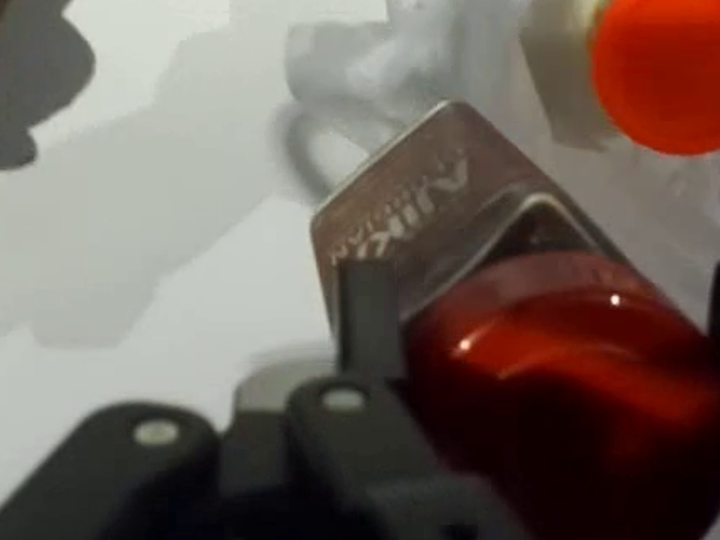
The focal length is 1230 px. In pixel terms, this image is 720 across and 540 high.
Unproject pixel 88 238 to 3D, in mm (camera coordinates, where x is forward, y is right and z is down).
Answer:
(409, -90, -11)

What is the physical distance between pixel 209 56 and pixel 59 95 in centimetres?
5.0

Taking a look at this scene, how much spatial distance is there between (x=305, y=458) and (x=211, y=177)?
28.9 centimetres

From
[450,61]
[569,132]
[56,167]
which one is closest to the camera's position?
[450,61]

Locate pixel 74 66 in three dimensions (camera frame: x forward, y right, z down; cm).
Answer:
(38.7, -9.1, -6.5)

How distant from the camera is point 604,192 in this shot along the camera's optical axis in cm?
37.5

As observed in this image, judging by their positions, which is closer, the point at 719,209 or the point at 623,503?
the point at 623,503

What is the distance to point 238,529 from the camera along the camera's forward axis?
118mm

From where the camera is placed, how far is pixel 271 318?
41.7 centimetres

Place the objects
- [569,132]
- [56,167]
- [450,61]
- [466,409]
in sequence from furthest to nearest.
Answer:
[56,167] > [569,132] > [450,61] > [466,409]

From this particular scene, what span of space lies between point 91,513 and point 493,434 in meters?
0.062

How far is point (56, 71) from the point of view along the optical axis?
0.388 metres

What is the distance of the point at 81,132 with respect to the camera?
1.296ft

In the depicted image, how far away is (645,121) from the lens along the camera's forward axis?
331 millimetres

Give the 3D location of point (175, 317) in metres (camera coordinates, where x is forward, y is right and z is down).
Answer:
(0.418, -0.062, 0.016)

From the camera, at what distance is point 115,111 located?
1.288 ft

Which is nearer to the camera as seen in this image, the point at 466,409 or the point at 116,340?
the point at 466,409

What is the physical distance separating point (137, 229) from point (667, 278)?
0.559 feet

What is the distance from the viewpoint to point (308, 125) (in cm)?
39.1

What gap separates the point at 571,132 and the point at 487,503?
0.918ft

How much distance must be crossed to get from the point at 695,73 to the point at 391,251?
0.512 feet

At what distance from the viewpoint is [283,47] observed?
0.383m
